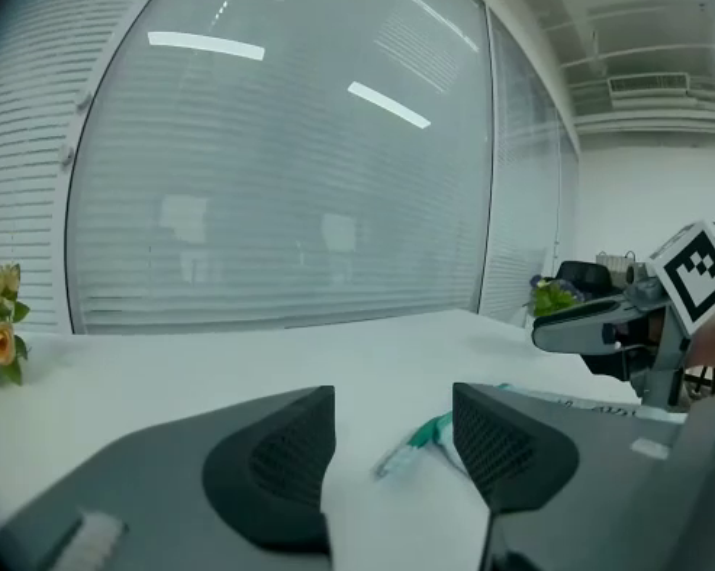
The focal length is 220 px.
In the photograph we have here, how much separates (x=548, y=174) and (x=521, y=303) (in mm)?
907

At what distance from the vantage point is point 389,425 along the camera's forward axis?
7.23 inches

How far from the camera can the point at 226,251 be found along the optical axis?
1.186 feet

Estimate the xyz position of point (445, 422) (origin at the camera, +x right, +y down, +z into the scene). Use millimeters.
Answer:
(78, 130, 174)

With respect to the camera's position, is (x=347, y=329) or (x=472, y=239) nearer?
(x=347, y=329)

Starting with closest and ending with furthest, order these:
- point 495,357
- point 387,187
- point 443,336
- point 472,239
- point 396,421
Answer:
point 396,421 → point 495,357 → point 443,336 → point 387,187 → point 472,239

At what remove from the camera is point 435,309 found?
2.086ft

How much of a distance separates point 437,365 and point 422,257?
1.129 feet

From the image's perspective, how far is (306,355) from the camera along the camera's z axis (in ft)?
1.060

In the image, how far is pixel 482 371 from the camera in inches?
10.83

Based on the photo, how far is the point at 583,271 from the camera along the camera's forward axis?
842 mm

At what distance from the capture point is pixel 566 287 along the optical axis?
0.902 ft

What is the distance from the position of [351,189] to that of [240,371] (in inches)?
15.28

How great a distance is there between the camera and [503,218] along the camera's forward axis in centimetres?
73.9

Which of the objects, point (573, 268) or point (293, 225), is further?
point (573, 268)

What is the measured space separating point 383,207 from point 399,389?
39.4cm

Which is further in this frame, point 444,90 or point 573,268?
point 573,268

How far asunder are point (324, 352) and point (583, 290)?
1.390 m

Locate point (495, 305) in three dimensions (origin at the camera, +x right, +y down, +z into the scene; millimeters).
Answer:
(576, 87, 802)

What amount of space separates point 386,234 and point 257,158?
1.028 feet

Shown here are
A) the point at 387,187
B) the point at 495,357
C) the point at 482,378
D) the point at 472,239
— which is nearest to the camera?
the point at 482,378

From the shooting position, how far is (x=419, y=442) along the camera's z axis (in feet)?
0.517

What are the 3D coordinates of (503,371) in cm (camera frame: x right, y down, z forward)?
(21.3, 13.3, 26.8)
